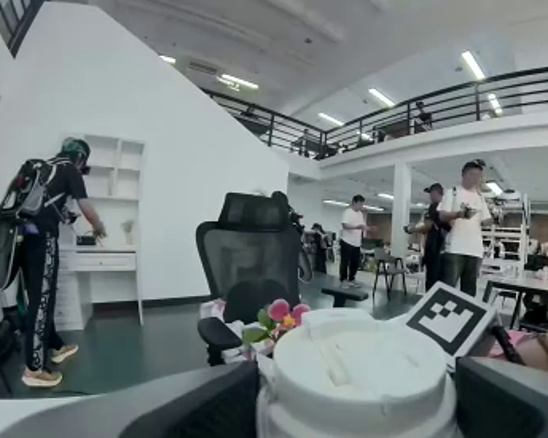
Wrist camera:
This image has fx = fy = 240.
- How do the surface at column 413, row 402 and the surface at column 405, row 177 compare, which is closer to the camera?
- the surface at column 413, row 402
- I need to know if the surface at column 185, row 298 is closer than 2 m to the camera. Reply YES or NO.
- NO
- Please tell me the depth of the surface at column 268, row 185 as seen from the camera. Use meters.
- ~3.71 m
